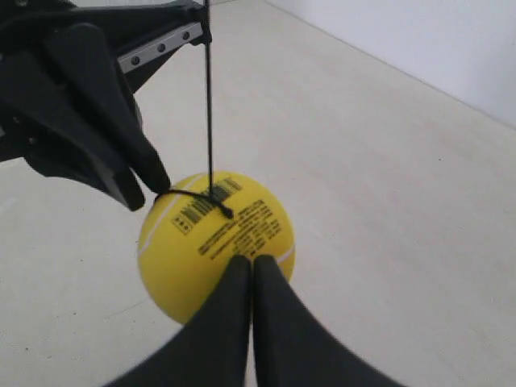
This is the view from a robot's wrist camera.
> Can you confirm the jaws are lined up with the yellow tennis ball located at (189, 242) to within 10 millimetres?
nope
